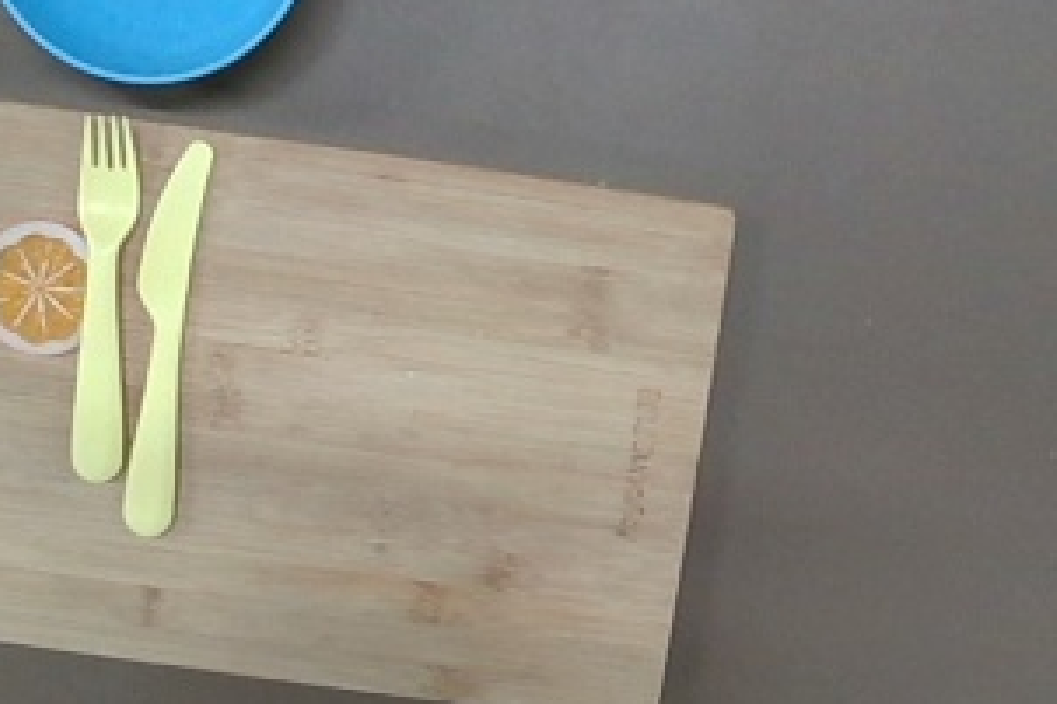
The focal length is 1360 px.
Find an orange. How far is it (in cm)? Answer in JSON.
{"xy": [36, 264], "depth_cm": 58.2}
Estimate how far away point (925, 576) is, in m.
0.625
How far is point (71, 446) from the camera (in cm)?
59.1
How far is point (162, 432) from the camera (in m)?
0.589
